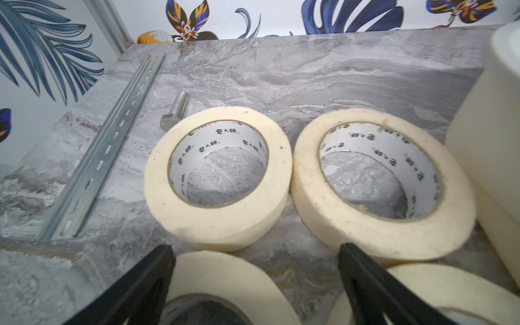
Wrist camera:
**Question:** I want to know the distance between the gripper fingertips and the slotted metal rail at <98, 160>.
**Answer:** 0.200 meters

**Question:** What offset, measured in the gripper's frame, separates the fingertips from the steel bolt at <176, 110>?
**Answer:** 0.097 meters left, 0.031 meters up, 0.157 meters forward

